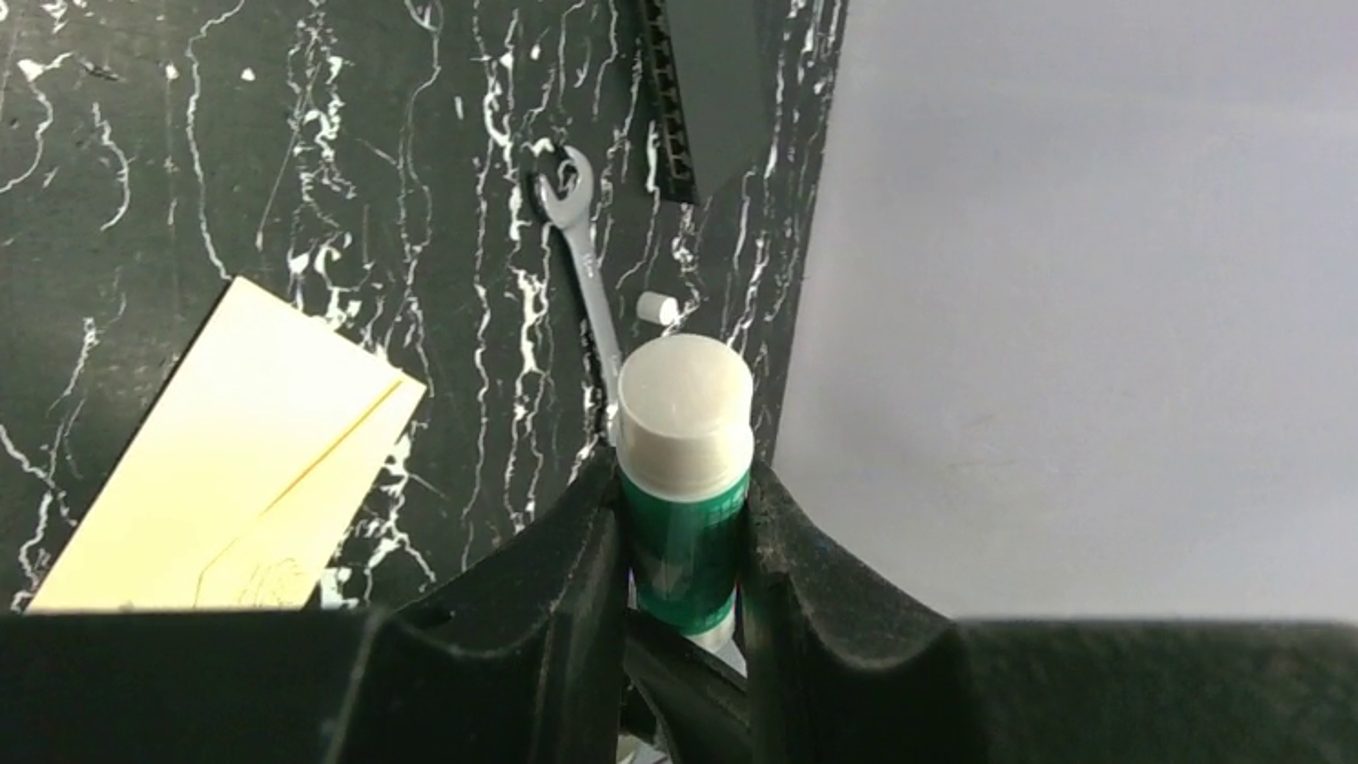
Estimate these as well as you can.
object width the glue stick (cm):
1.7
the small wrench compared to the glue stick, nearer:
glue stick
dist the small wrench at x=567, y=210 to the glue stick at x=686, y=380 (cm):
36.5
